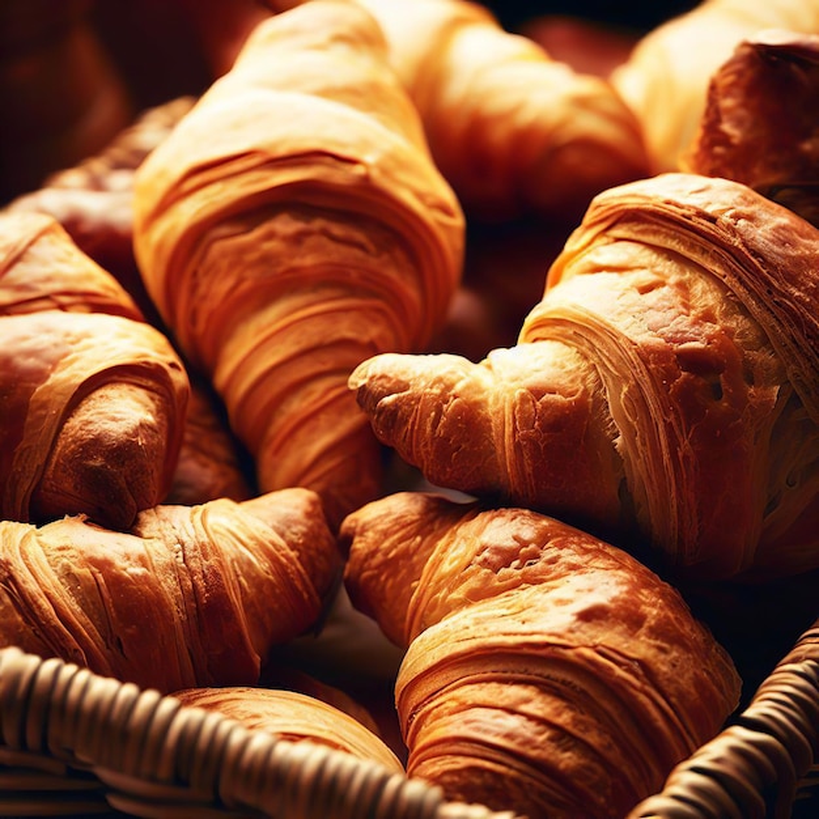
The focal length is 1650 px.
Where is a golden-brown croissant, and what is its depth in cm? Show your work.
Position in the image: (293, 720)
Opposite edges: (175, 691), (398, 759)
Apparent size = √((398 − 175)² + (759 − 691)²) = 233 px
Actual size ≈ 7.0 cm
Depth = focal length × actual size ÷ apparent size = 1650 × 7.0 ÷ 233 = 49.6 cm
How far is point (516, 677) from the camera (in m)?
0.473
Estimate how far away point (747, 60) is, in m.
0.555
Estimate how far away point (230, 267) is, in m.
0.594
